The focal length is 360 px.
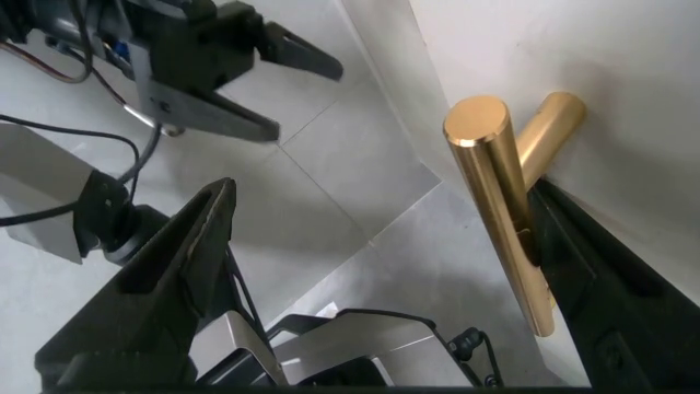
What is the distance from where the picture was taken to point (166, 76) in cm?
23.4

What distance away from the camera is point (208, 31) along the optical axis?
0.249 m

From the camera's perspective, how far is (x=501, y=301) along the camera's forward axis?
70.0cm

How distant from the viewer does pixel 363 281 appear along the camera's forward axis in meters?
0.871

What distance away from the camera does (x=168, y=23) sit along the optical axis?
0.230m

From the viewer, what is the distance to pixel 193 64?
24.8 centimetres
